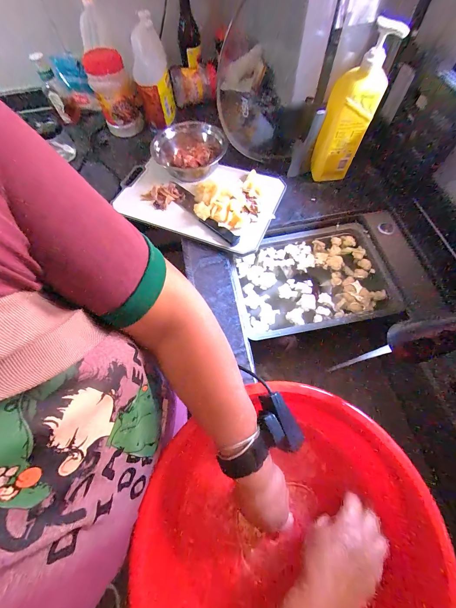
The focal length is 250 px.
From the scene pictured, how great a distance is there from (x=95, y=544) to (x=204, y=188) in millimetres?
608

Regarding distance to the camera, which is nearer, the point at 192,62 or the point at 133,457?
the point at 133,457

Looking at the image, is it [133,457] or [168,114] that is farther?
[168,114]

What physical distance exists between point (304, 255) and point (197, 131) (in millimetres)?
415

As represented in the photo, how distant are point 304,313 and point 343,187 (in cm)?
33.4

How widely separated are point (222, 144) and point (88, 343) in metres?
0.655

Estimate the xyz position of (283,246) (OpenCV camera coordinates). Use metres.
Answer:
(0.137, -0.142, 0.601)

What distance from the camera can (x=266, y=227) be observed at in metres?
0.574

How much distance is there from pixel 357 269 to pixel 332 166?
0.828ft

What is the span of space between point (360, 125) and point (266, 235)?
0.278 meters

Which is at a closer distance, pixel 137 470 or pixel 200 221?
pixel 137 470

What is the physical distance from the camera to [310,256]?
1.918 feet

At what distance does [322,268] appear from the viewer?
22.67 inches

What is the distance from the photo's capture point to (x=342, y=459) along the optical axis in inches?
12.94

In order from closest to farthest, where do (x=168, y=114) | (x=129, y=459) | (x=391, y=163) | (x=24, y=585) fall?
(x=24, y=585), (x=129, y=459), (x=391, y=163), (x=168, y=114)

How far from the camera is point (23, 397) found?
0.140 meters

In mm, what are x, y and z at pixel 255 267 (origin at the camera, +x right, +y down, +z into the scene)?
(66, -88, 587)

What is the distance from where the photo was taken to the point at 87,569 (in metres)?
0.184

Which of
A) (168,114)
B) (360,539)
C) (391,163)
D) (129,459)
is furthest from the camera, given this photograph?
(168,114)

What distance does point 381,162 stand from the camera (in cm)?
55.2

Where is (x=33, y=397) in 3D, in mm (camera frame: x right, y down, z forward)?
(-114, 55, 144)

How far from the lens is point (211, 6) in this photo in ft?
1.659

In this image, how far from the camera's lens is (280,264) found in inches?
23.13
